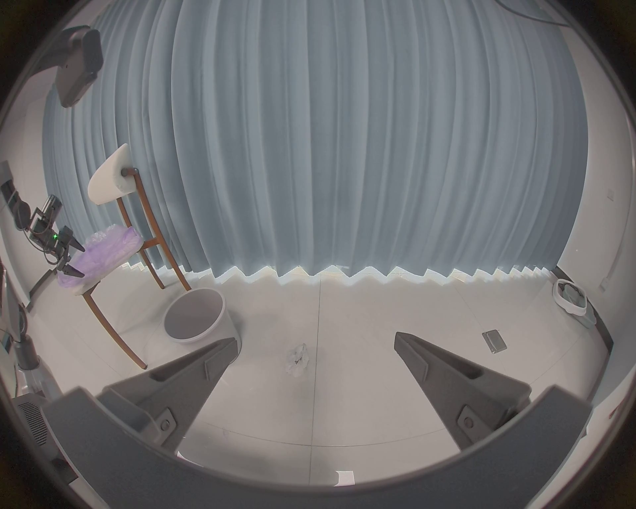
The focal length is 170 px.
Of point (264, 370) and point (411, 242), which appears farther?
point (411, 242)

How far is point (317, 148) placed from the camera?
590 mm

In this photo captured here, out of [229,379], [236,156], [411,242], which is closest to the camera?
[229,379]

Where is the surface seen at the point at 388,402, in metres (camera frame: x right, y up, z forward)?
(0.223, -0.458, 0.410)

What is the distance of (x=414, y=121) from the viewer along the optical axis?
19.09 inches

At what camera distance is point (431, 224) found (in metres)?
0.730

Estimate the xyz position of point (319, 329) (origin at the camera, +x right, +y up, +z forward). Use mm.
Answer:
(10, -299, 657)

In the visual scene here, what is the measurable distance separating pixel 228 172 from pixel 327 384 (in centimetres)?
89.4

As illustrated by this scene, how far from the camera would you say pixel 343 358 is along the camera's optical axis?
1.809 feet

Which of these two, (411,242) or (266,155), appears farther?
(411,242)

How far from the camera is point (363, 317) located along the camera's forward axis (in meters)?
0.691

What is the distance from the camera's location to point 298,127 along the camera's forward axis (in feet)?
1.790

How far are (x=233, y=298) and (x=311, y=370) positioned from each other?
20.71 inches

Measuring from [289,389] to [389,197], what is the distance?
0.829m

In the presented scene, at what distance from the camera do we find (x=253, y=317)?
71.1 centimetres

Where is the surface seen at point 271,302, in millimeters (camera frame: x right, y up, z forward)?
(-217, -224, 787)

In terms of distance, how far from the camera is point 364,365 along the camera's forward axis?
0.524m

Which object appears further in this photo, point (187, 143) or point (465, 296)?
point (465, 296)

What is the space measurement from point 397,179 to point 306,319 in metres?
0.697

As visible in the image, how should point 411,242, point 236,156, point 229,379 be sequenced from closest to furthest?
point 229,379, point 236,156, point 411,242

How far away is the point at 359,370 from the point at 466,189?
2.856 feet

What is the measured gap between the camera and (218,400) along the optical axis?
1.347 feet

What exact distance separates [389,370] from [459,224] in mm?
740
